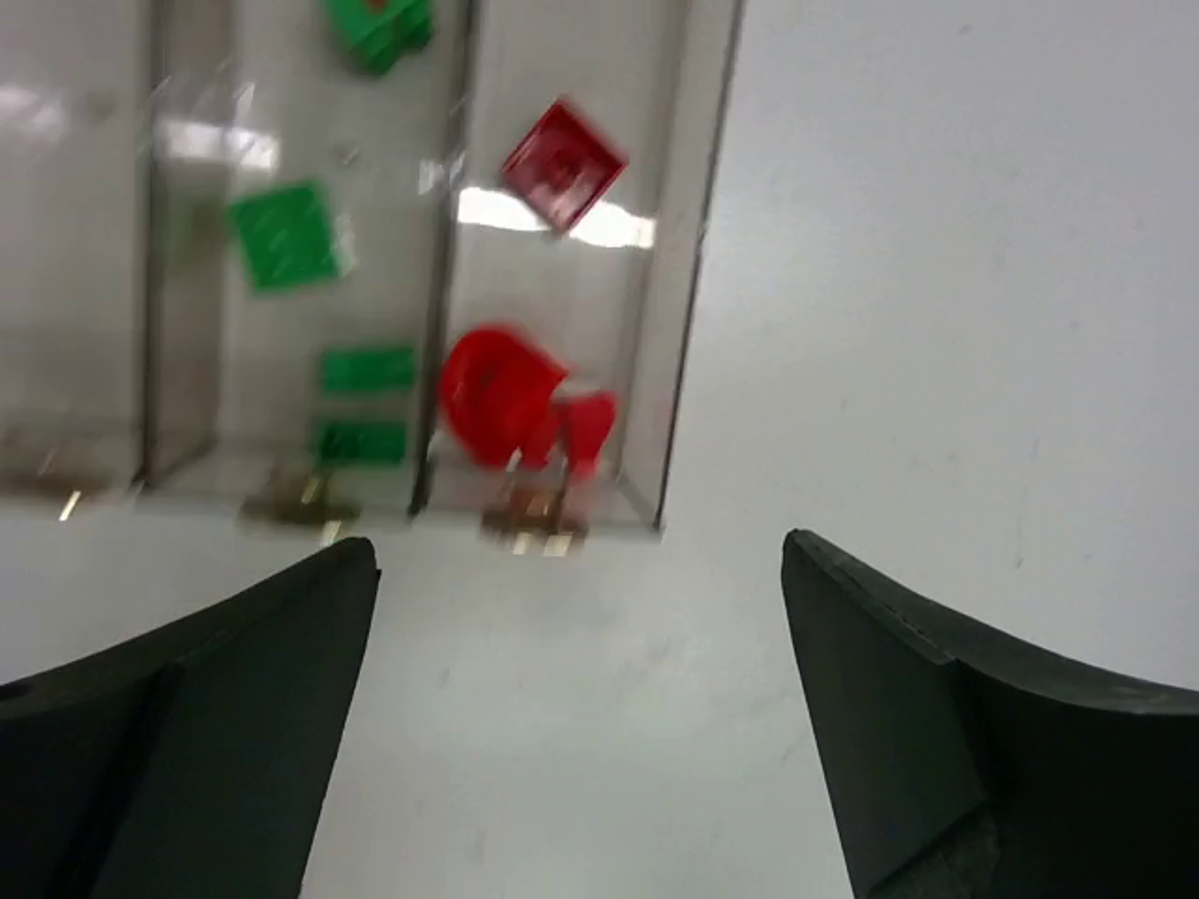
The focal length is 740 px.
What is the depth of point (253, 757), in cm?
9.8
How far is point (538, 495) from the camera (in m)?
0.270
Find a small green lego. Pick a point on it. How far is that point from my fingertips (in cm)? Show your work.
Where the fingertips would meet: pixel (577, 550), depth ≈ 14.9 cm
Small green lego: pixel (285, 223), depth ≈ 24.2 cm
Forward = object depth - fingertip depth = 24.2 - 14.9 = 9.3 cm
Right of the fingertips ≈ -9.9 cm
Down from the fingertips ≈ -9.5 cm
Total distance = sqrt(forward^2 + right^2 + down^2) = sqrt(9.3^2 + (-9.9)^2 + (-9.5)^2) = 16.6 cm
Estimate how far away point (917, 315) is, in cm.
31.2
